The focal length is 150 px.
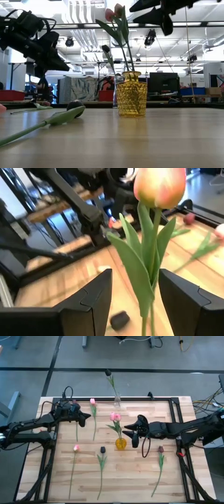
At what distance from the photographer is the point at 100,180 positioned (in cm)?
40.0

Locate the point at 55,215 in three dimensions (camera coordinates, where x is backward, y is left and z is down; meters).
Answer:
(-1.529, 0.550, -0.359)

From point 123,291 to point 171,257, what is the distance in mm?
182

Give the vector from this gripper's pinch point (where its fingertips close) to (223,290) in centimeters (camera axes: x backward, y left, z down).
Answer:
(-21.5, -23.3, 6.9)

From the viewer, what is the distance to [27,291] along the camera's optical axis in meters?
0.598

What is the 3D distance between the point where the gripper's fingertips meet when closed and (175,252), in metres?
0.402

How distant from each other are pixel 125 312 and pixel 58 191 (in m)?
0.453

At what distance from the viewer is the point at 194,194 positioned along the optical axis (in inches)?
98.92

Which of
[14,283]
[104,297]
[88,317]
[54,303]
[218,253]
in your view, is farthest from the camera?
[14,283]

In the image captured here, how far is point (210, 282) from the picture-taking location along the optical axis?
0.348 meters

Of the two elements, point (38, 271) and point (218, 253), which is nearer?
point (218, 253)

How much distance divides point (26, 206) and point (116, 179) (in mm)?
1678

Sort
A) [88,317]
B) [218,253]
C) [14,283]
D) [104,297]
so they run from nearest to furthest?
[88,317]
[104,297]
[218,253]
[14,283]

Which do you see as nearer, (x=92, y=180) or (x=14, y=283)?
(x=92, y=180)

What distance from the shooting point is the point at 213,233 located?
18.39 inches

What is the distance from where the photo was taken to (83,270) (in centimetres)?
57.6

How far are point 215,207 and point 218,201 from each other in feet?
0.680

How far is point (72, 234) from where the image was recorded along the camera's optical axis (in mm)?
2801

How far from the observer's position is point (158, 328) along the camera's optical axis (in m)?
0.317

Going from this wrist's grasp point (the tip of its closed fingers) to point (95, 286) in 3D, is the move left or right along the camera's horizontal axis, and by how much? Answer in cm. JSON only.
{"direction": "left", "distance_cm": 2.8}

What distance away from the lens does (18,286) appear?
61.7 cm

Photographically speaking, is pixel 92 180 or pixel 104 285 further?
pixel 92 180

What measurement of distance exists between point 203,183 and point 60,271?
3.176 m

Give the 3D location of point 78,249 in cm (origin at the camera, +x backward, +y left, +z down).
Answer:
(-66.9, 14.0, -1.1)

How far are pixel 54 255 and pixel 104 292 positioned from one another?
55.7cm

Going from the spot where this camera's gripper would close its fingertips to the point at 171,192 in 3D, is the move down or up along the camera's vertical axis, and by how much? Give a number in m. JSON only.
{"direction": "up", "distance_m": 0.067}

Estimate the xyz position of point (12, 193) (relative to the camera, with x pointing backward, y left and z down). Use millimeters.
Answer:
(-1670, 1043, -612)
